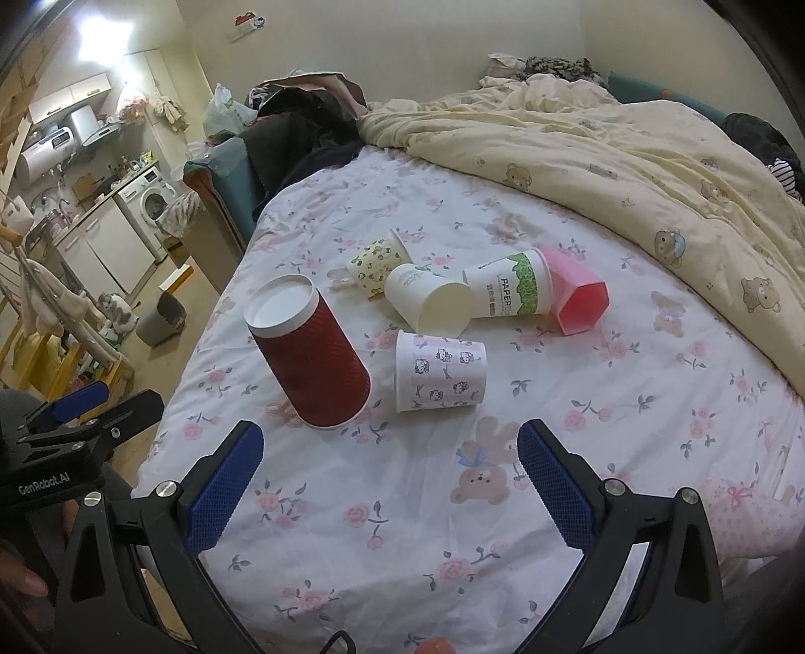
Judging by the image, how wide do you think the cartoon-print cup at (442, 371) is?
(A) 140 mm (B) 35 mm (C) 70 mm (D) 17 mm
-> C
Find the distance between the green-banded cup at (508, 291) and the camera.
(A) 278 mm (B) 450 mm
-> A
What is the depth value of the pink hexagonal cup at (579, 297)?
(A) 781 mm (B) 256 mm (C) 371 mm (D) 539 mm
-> B
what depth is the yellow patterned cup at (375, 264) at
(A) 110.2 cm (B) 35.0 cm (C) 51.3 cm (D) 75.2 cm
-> B
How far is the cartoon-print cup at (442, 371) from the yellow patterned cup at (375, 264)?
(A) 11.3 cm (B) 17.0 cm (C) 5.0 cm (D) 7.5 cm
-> B
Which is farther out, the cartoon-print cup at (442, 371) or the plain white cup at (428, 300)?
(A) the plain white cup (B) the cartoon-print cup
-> A
